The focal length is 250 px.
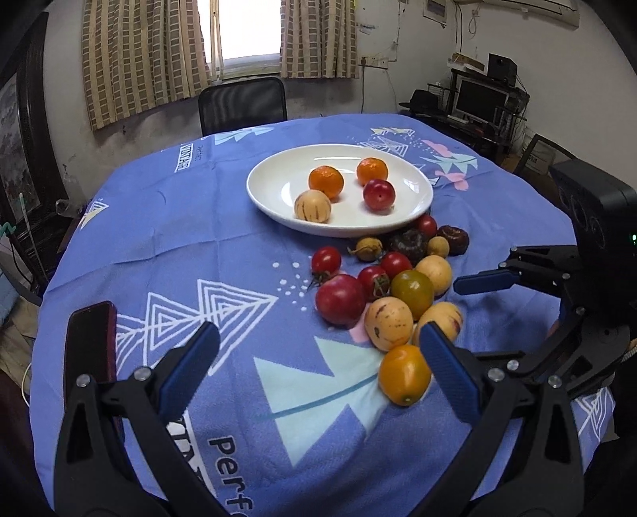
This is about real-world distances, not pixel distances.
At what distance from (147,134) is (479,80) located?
7.202 feet

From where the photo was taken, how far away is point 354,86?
1.30 meters

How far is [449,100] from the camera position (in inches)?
55.56

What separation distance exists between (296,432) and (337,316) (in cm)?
9.1

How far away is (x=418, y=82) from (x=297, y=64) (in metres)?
0.96

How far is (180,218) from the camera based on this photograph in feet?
0.96

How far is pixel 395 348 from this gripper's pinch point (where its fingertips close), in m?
0.07

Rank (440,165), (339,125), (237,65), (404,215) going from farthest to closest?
(237,65) > (339,125) > (440,165) > (404,215)

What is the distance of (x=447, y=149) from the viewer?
50.6 cm

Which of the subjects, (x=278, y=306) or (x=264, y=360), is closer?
(x=264, y=360)

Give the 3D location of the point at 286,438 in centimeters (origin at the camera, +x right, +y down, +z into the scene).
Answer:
(-2.1, 12.0, 12.3)

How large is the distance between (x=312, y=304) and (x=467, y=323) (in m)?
0.14

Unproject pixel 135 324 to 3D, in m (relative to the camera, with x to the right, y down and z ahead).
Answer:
(-0.176, 0.069, 0.179)

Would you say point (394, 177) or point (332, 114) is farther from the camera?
point (332, 114)

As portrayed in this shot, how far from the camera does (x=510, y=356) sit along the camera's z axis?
0.10 metres

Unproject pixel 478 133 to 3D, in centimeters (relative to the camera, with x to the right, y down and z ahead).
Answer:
(91.0, -68.1, 104.6)

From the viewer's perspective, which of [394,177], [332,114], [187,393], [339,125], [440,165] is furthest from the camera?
[332,114]

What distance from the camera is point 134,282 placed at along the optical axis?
21.5 centimetres

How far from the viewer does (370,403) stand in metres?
0.14

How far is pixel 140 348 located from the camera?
6.33 inches

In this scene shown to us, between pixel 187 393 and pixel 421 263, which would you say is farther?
pixel 421 263

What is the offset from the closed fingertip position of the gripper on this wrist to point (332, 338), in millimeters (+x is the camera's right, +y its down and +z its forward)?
(11, 33, 56)

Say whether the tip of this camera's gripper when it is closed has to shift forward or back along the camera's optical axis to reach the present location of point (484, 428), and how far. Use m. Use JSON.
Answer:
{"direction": "back", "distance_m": 0.091}

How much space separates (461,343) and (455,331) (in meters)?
0.04

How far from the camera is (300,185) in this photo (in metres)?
0.35

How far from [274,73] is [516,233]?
138.5cm

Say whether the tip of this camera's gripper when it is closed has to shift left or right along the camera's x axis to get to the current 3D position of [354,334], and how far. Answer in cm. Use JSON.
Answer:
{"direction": "right", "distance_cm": 2.9}
